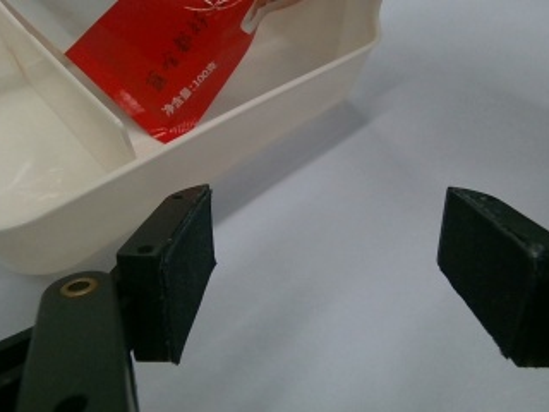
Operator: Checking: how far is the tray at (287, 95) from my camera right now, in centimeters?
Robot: 17.6
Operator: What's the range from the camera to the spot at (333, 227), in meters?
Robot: 0.197
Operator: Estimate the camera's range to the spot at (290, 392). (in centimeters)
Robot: 15.1
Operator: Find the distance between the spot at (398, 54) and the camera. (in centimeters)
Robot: 30.0
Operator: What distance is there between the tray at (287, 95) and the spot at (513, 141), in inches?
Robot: 7.3
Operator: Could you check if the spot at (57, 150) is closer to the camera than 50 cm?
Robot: Yes.
